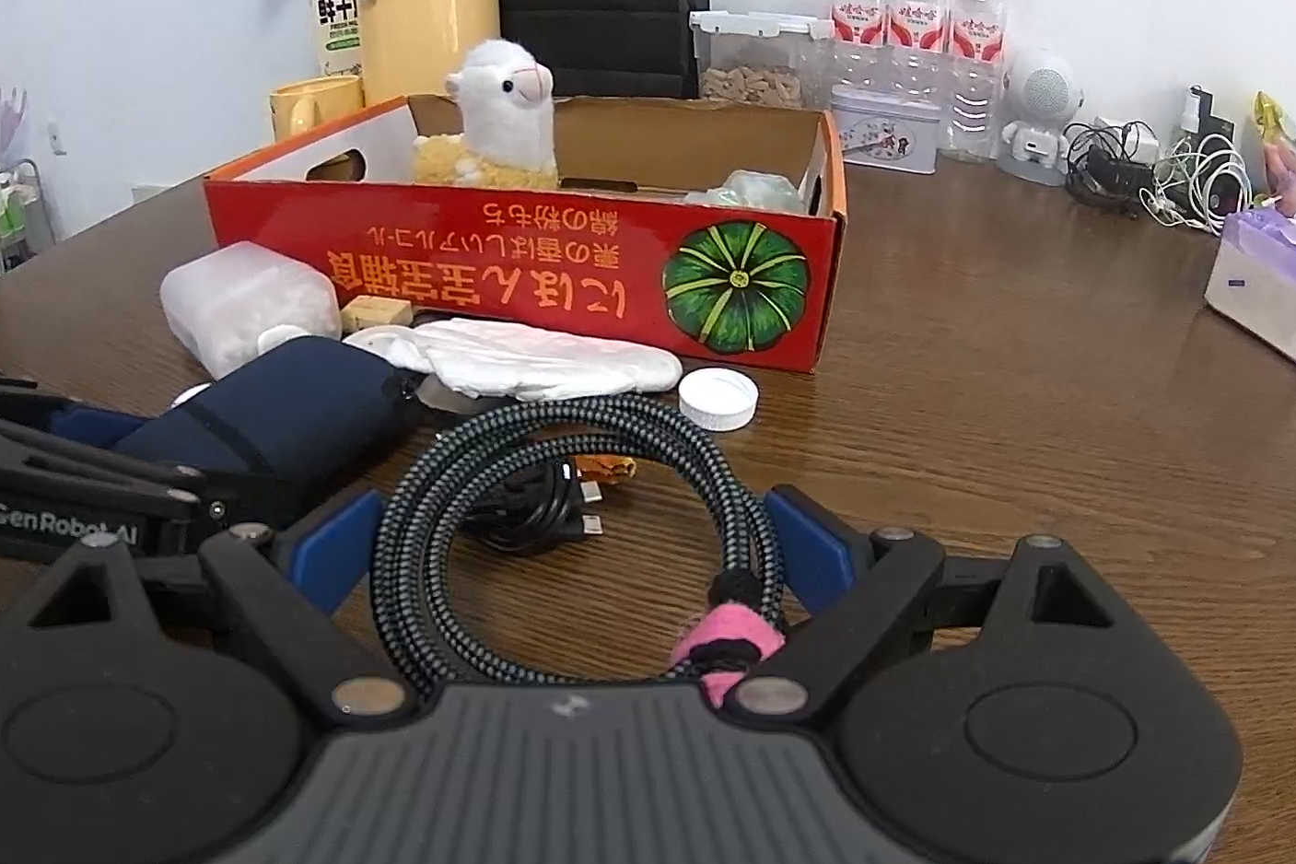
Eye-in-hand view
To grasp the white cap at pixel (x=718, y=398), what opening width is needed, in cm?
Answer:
2.9 cm
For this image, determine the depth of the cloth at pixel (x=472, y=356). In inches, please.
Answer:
9.7 in
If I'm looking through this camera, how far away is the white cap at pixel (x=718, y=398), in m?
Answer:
0.252 m
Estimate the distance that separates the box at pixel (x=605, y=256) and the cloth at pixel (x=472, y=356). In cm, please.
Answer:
7.1 cm
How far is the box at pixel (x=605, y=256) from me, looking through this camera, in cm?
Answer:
28.0 cm
